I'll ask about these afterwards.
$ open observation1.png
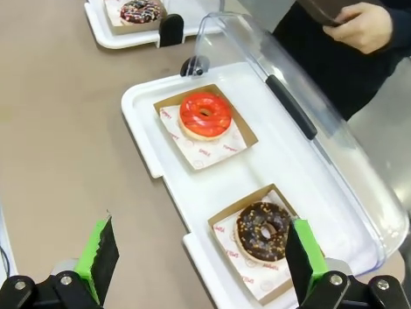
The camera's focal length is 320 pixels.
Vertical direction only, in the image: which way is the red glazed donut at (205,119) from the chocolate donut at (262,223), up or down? Up.
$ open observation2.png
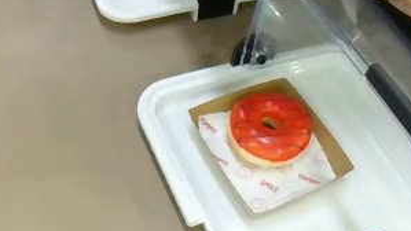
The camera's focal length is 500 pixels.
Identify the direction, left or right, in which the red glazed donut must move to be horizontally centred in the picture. Left.
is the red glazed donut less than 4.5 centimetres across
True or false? False.
